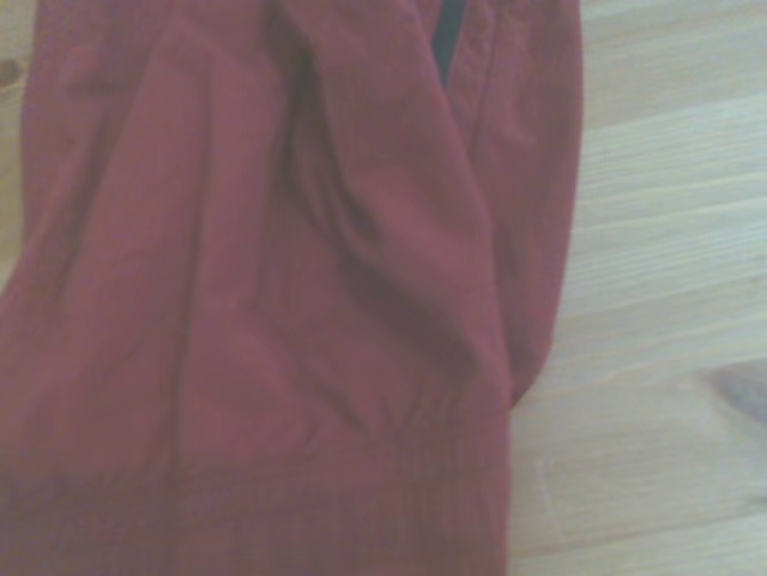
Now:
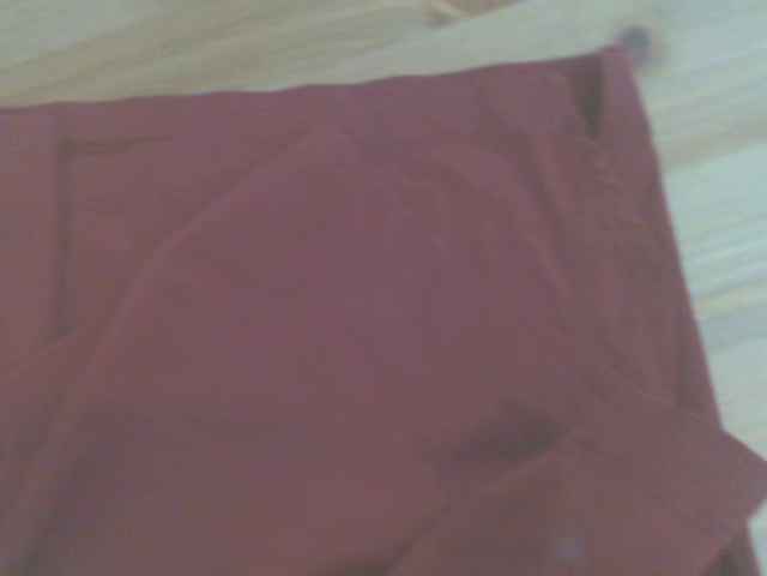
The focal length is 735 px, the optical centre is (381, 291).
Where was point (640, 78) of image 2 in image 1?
out of view
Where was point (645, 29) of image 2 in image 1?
out of view
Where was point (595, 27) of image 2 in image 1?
out of view
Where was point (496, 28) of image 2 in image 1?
out of view
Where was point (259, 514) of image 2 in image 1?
out of view
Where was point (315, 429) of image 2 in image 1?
out of view
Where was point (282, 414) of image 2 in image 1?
out of view
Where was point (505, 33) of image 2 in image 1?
out of view
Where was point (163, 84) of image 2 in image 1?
out of view
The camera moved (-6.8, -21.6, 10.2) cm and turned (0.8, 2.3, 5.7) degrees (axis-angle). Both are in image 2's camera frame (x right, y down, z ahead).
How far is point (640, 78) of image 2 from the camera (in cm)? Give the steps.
Same point in image 1: out of view, so can't triangulate
Depth ≈ 24.8 cm
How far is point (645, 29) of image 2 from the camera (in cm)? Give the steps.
Same point in image 1: out of view, so can't triangulate
Depth ≈ 25.2 cm
